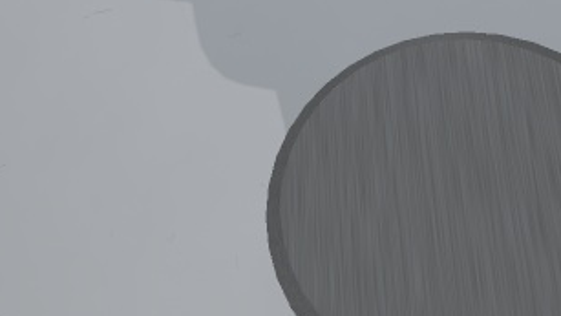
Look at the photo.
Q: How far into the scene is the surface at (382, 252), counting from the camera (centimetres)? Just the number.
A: 13.0
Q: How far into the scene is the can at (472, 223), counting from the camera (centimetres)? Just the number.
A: 12.8
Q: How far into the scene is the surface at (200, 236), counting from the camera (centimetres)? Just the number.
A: 26.0
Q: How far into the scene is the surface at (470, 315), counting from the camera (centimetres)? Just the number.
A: 12.3
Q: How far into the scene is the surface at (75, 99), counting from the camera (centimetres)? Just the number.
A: 29.7
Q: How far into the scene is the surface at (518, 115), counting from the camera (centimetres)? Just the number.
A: 13.3
